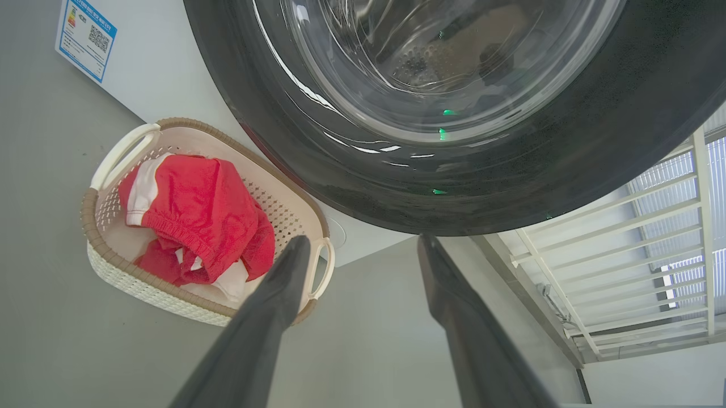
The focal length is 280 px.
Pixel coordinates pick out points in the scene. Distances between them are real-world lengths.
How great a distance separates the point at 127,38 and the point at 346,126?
0.306 metres

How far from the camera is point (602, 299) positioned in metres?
1.650

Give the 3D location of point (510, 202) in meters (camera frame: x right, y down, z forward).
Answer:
(0.157, 0.006, 0.291)

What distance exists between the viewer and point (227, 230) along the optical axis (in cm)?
33.3

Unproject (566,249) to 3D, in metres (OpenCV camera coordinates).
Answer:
(1.184, 0.306, 1.570)

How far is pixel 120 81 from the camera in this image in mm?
385

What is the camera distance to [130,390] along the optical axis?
11.69 inches

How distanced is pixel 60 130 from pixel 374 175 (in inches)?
16.96

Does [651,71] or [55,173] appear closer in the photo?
[651,71]

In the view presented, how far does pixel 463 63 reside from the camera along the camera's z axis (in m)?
0.328

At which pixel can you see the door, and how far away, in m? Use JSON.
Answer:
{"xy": [340, 170], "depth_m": 0.366}

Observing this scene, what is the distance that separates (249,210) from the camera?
370mm

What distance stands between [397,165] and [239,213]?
0.698 feet

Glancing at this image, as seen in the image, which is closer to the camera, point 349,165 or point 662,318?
point 349,165

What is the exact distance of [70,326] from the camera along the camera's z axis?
0.930 feet

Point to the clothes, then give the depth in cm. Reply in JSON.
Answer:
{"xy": [199, 210], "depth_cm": 31.9}

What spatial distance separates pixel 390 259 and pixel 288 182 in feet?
1.588

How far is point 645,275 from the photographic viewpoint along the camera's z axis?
1493 mm

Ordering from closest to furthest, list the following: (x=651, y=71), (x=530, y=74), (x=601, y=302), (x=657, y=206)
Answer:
(x=651, y=71) < (x=530, y=74) < (x=657, y=206) < (x=601, y=302)
